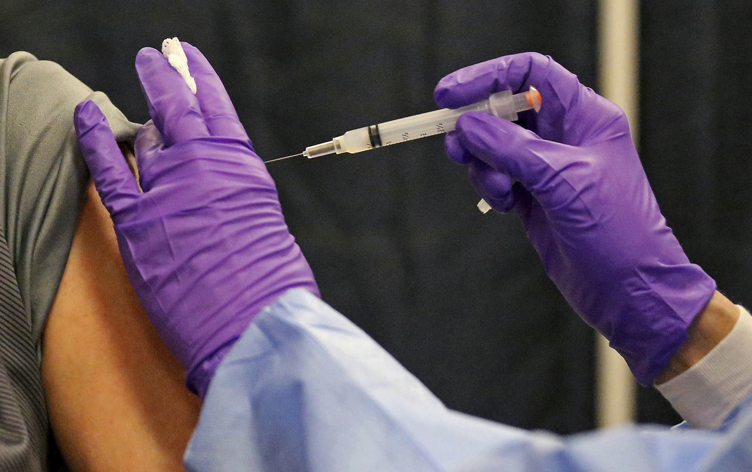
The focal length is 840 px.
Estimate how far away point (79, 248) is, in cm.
48.0
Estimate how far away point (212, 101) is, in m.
0.499
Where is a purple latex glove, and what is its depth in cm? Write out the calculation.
Location: (194, 214)
Opposite edges: (146, 49), (231, 346)
Size in pixels = sqrt((231 - 146)^2 + (346 - 49)^2) = 309 px
Real size: about 17.0 cm
Distance = focal length * real size / size in pixels = 840 * 17.0 / 309 = 46.2 cm
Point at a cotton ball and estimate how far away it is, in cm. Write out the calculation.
Location: (177, 60)
Opposite edges: (166, 39), (194, 92)
Size in pixels = sqrt((194 - 166)^2 + (92 - 39)^2) = 60 px
Real size: about 3.6 cm
Distance = focal length * real size / size in pixels = 840 * 3.6 / 60 = 50.4 cm
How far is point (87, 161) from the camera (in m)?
0.473
